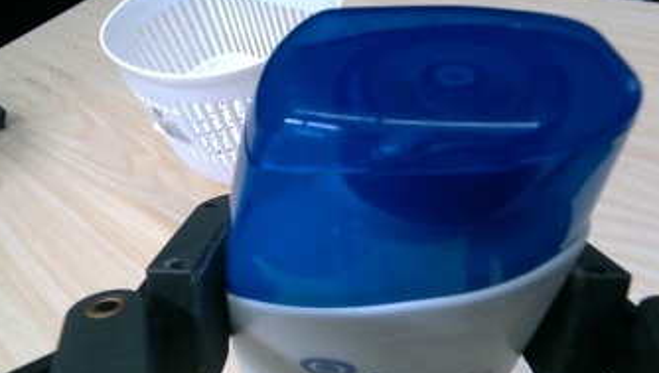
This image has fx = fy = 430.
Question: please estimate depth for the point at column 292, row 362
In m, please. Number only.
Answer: 0.08

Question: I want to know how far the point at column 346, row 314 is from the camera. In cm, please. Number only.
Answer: 7

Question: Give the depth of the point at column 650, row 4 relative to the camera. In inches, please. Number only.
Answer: 14

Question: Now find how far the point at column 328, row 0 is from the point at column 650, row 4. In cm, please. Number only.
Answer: 29

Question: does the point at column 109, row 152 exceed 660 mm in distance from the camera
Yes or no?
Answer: no

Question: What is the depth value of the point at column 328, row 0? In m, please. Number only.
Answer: 0.26

